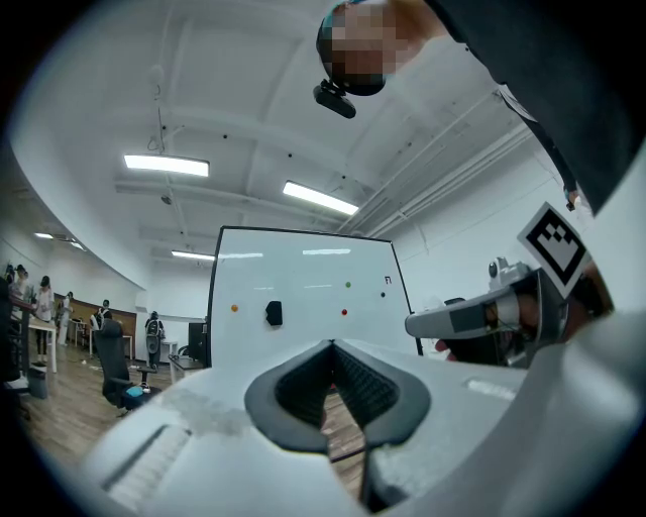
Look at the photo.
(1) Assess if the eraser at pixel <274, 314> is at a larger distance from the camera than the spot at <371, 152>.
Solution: Nope
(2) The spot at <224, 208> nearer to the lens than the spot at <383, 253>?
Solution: Nope
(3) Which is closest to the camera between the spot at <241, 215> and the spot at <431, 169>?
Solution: spot at <431, 169>
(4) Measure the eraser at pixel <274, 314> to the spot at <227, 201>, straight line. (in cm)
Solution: 294
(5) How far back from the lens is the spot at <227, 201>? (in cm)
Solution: 260
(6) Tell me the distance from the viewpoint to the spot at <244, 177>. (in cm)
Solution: 232
